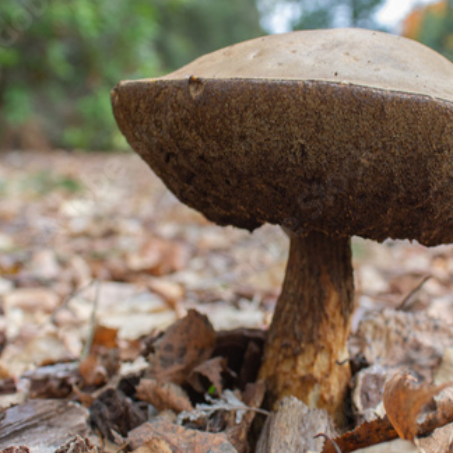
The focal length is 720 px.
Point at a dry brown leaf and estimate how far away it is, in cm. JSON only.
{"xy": [406, 340], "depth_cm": 25.7}
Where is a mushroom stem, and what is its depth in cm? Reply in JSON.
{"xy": [312, 325], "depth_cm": 24.1}
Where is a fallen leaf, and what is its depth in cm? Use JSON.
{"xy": [182, 348], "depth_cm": 24.5}
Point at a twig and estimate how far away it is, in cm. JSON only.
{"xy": [91, 323], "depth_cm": 27.4}
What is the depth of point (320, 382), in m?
0.238
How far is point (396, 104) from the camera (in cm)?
17.7
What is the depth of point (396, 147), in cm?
18.2
